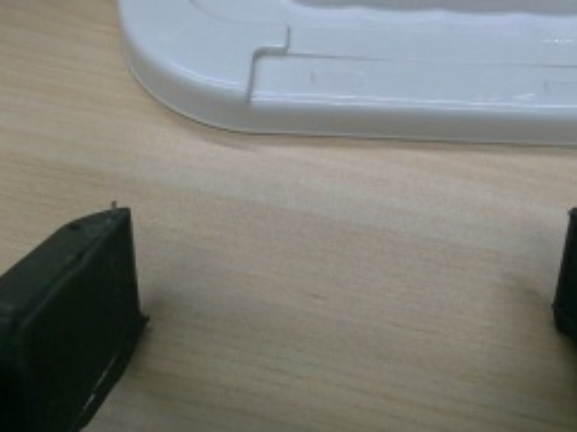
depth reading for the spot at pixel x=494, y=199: 112mm
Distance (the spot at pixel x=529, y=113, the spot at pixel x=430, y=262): 40mm
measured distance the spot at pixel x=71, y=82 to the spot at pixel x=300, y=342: 89mm
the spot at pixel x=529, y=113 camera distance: 110mm
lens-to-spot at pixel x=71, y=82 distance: 131mm
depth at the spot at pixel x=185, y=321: 101mm
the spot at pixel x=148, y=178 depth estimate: 117mm
